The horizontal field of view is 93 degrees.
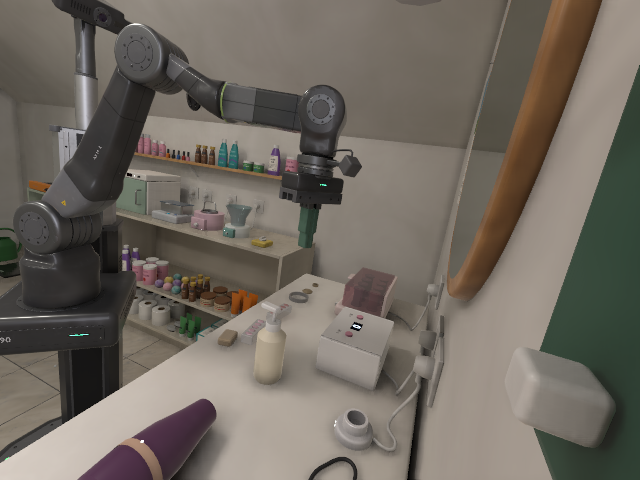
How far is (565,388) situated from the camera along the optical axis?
48 mm

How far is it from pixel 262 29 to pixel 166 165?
131.3cm

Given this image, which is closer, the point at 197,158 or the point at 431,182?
the point at 431,182

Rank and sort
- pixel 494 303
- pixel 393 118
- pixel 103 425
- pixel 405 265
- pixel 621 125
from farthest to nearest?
pixel 405 265, pixel 393 118, pixel 103 425, pixel 494 303, pixel 621 125

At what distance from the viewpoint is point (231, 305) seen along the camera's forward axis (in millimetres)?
1852

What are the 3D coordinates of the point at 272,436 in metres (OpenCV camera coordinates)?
(-0.080, 0.332, 0.511)

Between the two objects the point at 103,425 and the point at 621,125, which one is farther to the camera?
the point at 103,425

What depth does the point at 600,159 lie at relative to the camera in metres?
0.127

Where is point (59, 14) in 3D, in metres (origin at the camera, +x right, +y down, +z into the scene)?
(-1.493, -1.292, 1.731)

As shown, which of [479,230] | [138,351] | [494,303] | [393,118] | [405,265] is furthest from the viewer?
[138,351]

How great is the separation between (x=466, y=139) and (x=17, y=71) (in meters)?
3.342

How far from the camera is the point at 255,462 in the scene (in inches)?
18.21

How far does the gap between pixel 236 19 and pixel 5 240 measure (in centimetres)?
307.6

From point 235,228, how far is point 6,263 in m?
2.633

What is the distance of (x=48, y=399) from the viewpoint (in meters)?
1.443

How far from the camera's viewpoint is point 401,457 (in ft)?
1.665

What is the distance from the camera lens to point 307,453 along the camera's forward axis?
49.0cm

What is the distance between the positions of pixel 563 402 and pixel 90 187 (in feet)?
2.567

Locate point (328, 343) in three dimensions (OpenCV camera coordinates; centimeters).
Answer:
(1.9, 23.1, 67.4)

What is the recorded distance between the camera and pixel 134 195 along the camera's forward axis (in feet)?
6.267

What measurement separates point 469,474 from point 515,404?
0.211m

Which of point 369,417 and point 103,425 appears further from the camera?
point 369,417

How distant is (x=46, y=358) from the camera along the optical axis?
5.564ft
